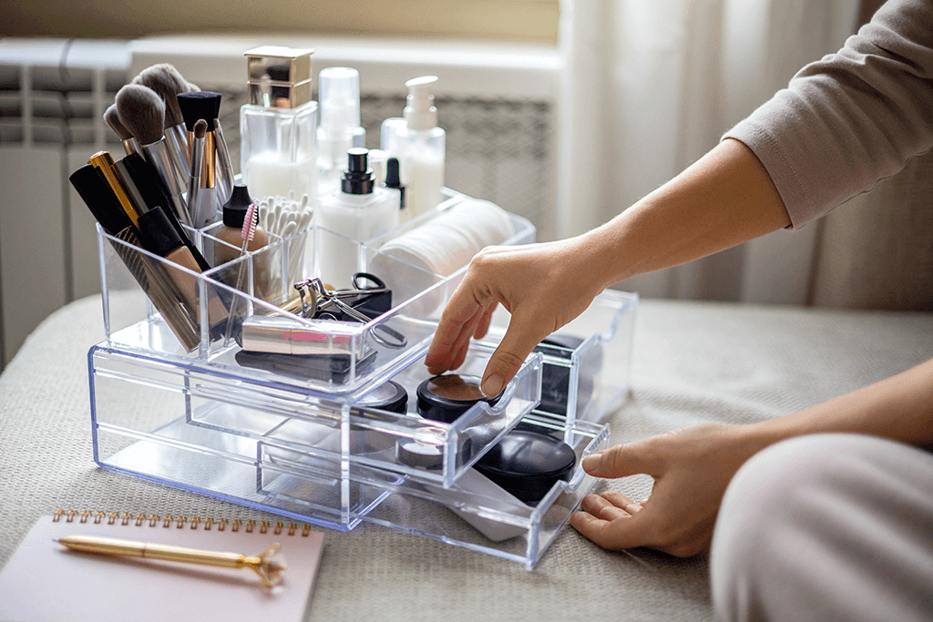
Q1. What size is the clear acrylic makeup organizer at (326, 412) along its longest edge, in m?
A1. 0.321 meters or so.

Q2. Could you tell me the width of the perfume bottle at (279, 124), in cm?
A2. It measures about 5.3 centimeters.

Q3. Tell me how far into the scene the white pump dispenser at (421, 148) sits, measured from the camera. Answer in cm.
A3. Roughly 98.0 centimeters.

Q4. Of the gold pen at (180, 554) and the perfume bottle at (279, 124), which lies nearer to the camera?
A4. The closer one is the gold pen.

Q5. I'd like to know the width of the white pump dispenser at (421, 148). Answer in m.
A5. Close to 0.040 meters.

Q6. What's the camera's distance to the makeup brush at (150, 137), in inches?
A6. The depth is 31.1 inches.

